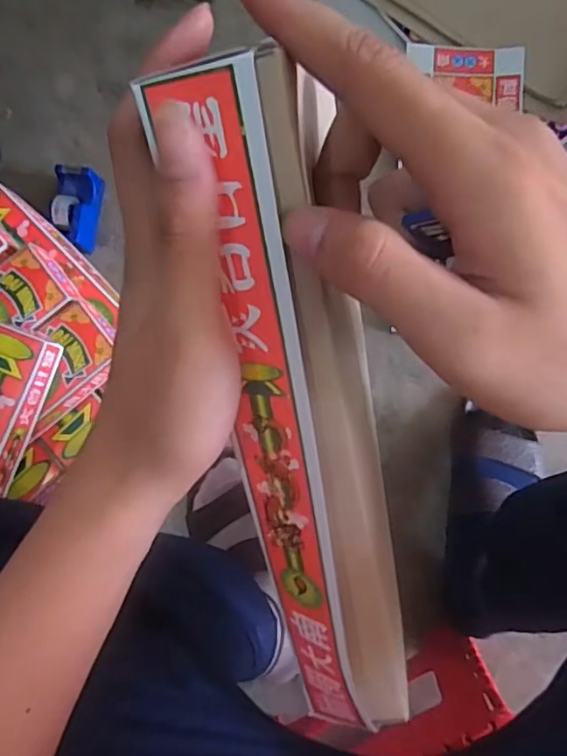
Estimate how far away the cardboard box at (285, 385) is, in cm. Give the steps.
Endpoints: (204, 58), (388, 725)
Physical size: about 27.9 cm
Size in the image = sqrt((388 - 204)^2 + (725 - 58)^2) = 692 px
Focal length: about 590 px
Depth = focal length * physical size / size in the image = 590 * 27.9 / 692 = 23.8 cm
